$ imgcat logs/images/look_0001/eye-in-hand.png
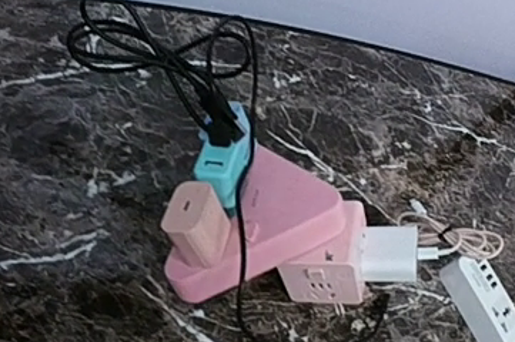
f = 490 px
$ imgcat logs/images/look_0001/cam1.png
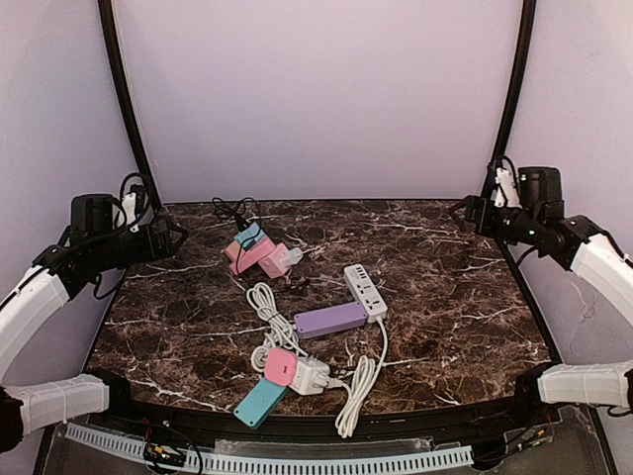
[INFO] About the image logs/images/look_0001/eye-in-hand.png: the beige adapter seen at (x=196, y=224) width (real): 0.045 meters
